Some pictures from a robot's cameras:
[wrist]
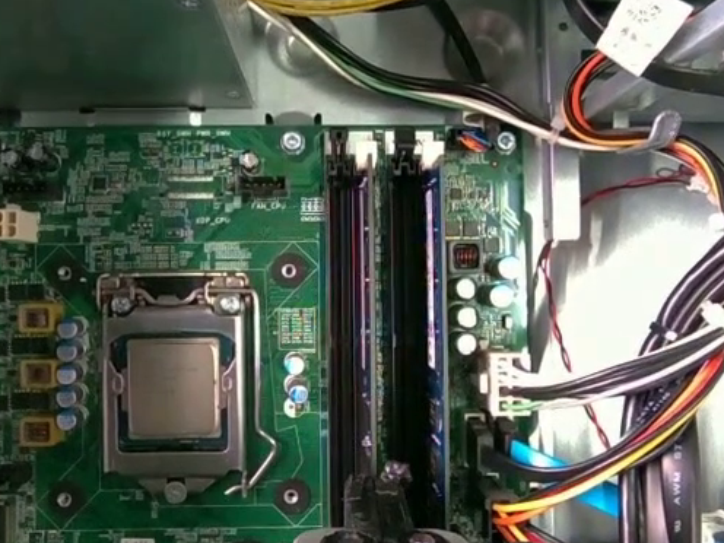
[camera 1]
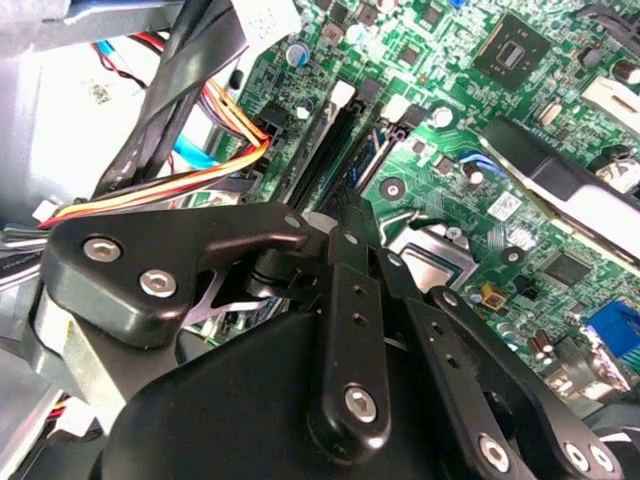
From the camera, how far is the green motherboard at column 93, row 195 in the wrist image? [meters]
0.194
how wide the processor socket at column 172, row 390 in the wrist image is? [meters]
0.030
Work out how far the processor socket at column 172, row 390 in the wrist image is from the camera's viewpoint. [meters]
0.187
